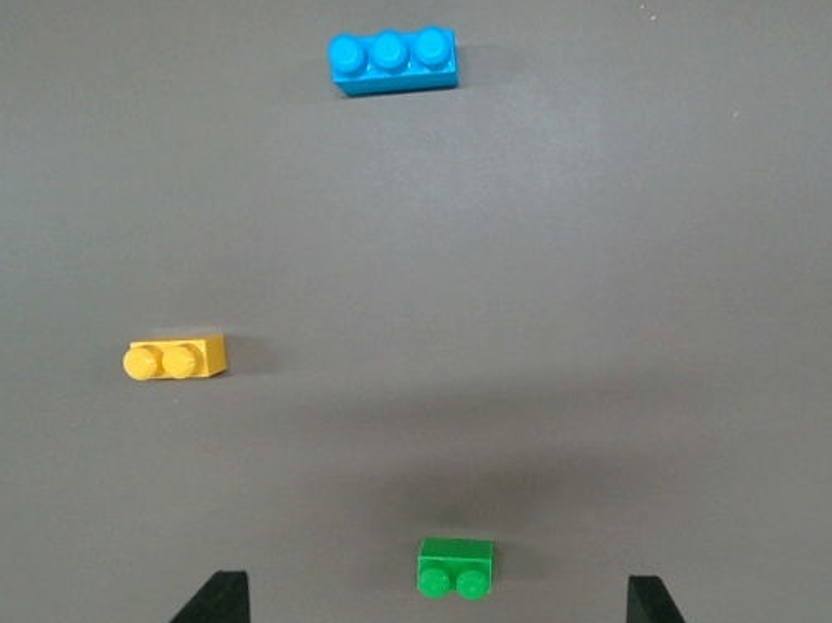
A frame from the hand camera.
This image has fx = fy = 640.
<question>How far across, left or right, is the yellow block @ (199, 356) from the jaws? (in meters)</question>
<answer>0.216 meters left</answer>
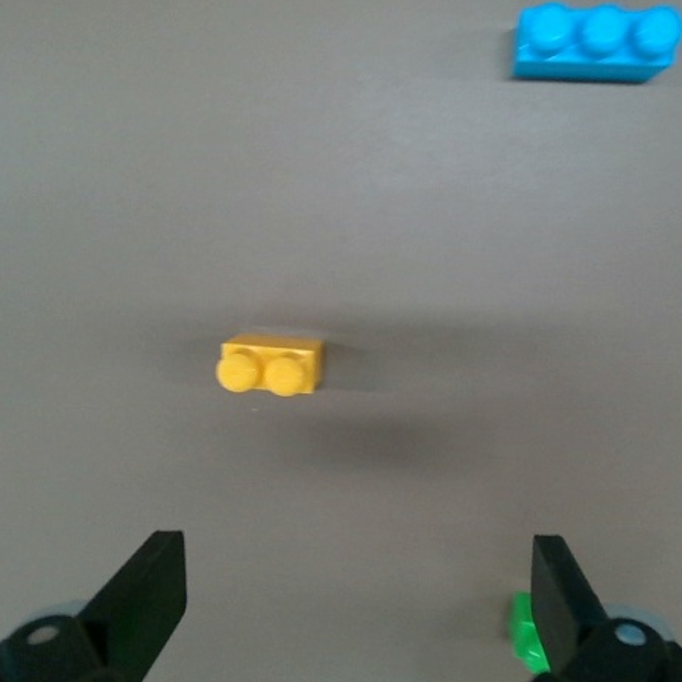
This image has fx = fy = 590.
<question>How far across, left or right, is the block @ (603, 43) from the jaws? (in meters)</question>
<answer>0.131 meters right</answer>
